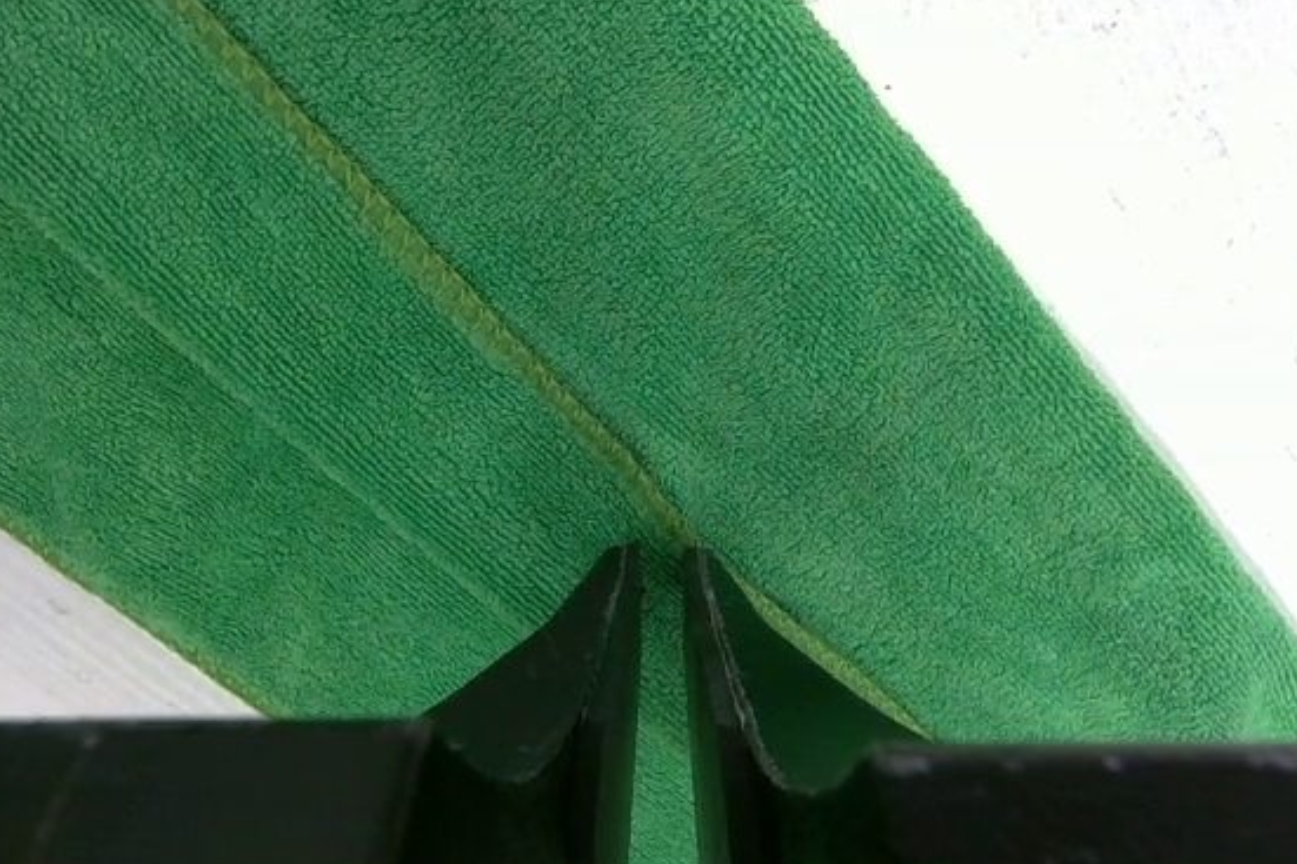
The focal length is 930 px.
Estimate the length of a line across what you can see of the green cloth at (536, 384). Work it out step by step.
True size ≈ 15.4 cm
Edges: (195, 661), (879, 106)
Size in pixels = √((879 - 195)² + (661 - 106)²) = 881 px
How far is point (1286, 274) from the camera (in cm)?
14.9
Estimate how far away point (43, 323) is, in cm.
14.1
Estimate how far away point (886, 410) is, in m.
0.157
